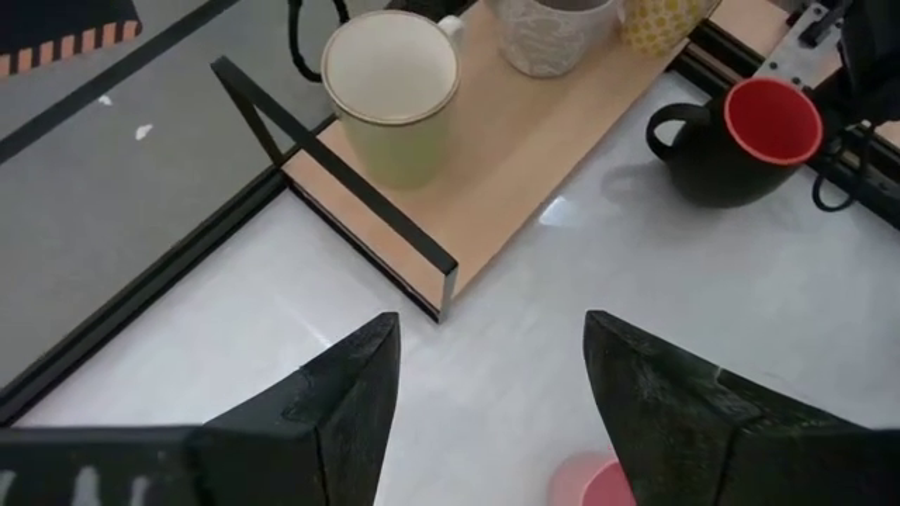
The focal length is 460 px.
Q1. Is the thin black bar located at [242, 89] to the right of the tool center point of the end effector?
(A) No
(B) Yes
A1. A

Q2. Would the gripper's fingertips need to travel 70cm or less in a straight line to reach the cream mug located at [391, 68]?
(A) Yes
(B) No
A2. A

Q3. Would a 13cm advance of the gripper push its fingertips past the spot where they're even with the thin black bar?
(A) Yes
(B) No
A3. B

